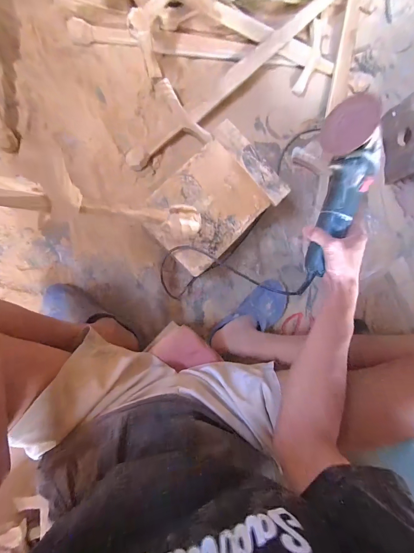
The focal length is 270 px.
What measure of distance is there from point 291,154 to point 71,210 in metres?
0.68

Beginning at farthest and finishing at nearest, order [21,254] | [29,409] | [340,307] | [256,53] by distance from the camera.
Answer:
[256,53]
[21,254]
[340,307]
[29,409]

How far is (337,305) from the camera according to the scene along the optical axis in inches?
17.70

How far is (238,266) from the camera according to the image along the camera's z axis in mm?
828

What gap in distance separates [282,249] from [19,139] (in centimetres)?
80.1

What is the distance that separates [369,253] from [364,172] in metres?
0.44

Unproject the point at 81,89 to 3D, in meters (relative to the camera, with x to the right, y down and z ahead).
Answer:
(-0.357, -0.533, 0.773)

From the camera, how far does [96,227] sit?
76.1 centimetres

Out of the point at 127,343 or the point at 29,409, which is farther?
the point at 127,343

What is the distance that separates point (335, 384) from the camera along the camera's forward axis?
0.42 metres

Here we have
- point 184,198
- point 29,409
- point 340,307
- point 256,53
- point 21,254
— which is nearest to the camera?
point 29,409

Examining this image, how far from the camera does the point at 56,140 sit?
2.424ft

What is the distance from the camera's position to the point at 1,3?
0.74m

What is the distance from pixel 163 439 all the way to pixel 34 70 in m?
0.96

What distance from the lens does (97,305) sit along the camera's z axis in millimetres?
756

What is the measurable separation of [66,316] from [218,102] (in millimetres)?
746

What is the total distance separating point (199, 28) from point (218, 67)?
133 mm

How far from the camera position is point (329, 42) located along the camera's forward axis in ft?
2.91

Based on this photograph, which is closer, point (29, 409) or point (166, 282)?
point (29, 409)

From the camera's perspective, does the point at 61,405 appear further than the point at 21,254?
No

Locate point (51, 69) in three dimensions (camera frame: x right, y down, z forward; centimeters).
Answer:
(-42.9, -57.1, 74.9)

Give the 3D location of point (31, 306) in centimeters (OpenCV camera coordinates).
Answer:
(-45.1, 7.6, 69.3)

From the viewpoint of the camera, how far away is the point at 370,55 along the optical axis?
922mm
